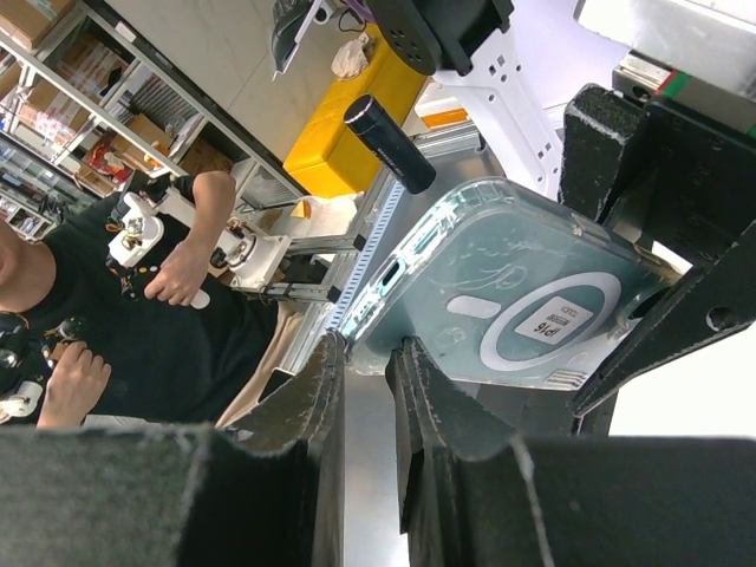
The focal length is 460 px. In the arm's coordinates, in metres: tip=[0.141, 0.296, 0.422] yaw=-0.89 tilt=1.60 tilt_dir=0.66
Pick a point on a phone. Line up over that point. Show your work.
Phone: pixel (517, 289)
Going straight down, the gripper lands at: (672, 554)
Error right in the image ~ 0.046 m (measured parallel to the ground, though from here the point appears left of the landing spot)
Error up in the image ~ 0.004 m
Image right, in the arm's axes = (cos(yaw), sin(yaw)) = (cos(-0.89), sin(-0.89)) = (0.629, -0.777)
Image up, in the arm's axes = (-sin(yaw), cos(yaw)) = (0.777, 0.629)
Move = error right * image right + error up * image up = 0.046 * (0.629, -0.777) + 0.004 * (0.777, 0.629) = (0.032, -0.033) m
Target = tip + move = (0.141, 0.296) + (0.032, -0.033) = (0.173, 0.263) m
Distance to move = sqrt(0.032**2 + (-0.033)**2) = 0.046 m
Lined up before moving (within 0.02 m)? 0.046 >= 0.02, so no
